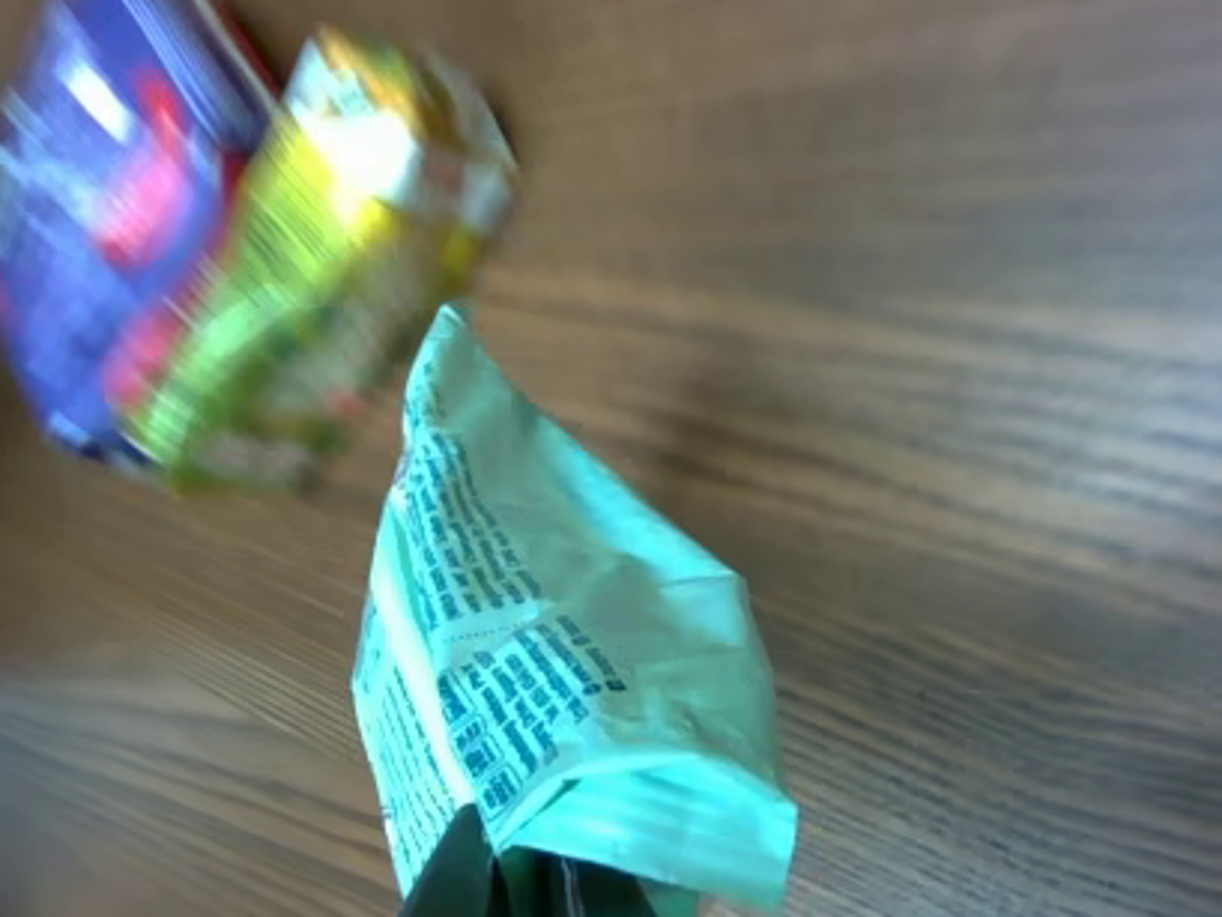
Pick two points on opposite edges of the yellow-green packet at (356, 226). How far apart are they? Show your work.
Physical size ≈ 13.5 cm
Endpoints: (235, 481), (436, 61)
Apparent size = √((436 - 235)² + (481 - 61)²) = 466 px
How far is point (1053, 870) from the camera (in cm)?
19.3
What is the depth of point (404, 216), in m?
0.247
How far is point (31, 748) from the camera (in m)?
0.448
